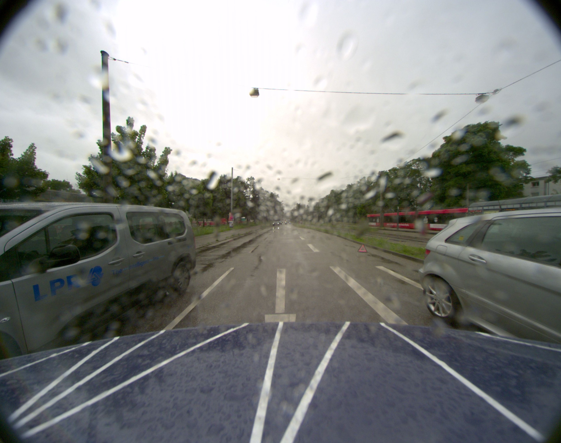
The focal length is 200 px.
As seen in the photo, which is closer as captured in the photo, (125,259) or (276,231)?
(125,259)

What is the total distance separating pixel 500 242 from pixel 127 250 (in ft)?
15.4

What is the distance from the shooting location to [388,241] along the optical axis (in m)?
12.1

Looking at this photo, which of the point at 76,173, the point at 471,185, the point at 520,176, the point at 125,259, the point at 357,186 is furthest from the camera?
the point at 357,186

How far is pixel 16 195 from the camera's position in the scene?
1199 cm

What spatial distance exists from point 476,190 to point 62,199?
68.6m

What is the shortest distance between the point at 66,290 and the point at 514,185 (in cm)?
7123

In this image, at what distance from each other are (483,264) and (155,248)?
466 centimetres

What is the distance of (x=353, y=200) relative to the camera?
78.1 metres

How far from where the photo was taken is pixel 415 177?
49658 mm

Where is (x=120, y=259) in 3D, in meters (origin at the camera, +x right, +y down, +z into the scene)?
(-2.19, 0.49, 2.67)

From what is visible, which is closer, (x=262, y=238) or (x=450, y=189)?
(x=262, y=238)

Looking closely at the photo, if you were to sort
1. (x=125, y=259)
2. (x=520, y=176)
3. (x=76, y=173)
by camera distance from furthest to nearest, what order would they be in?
(x=520, y=176), (x=76, y=173), (x=125, y=259)

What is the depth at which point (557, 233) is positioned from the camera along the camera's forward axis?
177cm

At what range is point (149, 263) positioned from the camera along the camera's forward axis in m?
3.21

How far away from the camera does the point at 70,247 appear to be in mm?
2433

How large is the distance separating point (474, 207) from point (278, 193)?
53.1 metres

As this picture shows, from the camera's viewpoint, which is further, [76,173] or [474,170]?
[474,170]

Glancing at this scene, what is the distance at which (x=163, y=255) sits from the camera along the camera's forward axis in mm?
3532

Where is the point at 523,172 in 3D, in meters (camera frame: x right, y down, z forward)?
(55.07, -11.73, 44.88)

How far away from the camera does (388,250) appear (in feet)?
30.3

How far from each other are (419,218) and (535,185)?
163 ft

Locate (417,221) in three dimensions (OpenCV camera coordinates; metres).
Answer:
(22.88, -0.31, 33.08)
